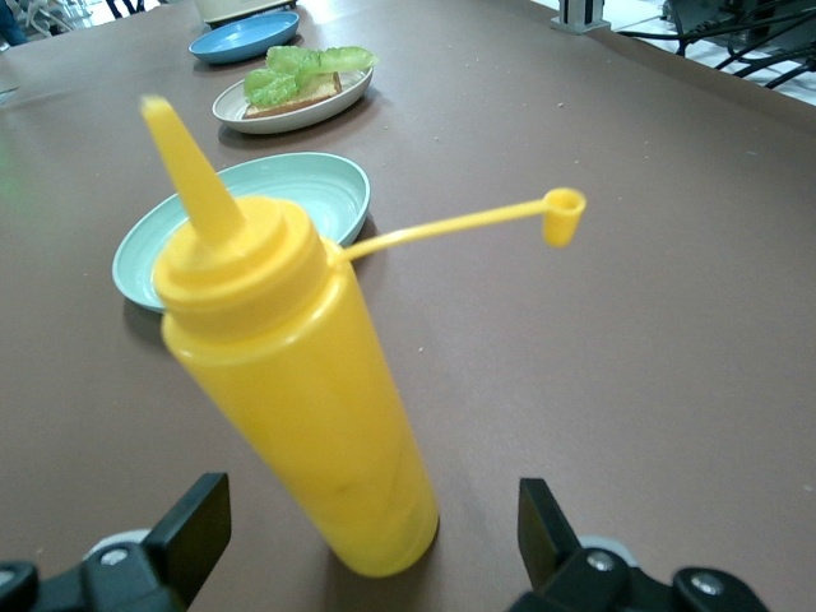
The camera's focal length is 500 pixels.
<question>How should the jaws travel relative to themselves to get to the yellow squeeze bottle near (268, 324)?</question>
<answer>0.7 inches left, 2.5 inches up and 2.2 inches back</answer>
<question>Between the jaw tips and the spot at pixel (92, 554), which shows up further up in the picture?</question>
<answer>the jaw tips</answer>
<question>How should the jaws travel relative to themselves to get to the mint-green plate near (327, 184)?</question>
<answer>2.2 inches left, 5.3 inches up and 10.5 inches forward</answer>
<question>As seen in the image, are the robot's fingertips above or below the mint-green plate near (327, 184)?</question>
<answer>below</answer>
